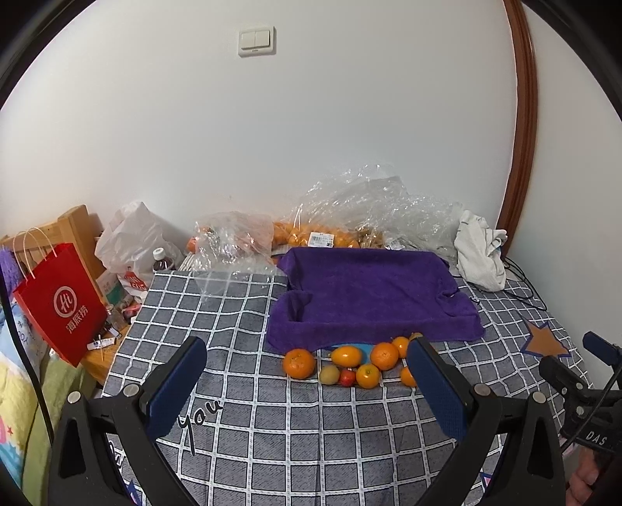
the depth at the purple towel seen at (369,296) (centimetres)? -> The camera is 42.7 centimetres from the purple towel seen at (369,296).
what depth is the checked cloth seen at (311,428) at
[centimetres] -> Maybe 23.3 centimetres.
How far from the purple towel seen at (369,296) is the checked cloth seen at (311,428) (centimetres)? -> 26.0 centimetres or so.
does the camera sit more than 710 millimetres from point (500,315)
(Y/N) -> N
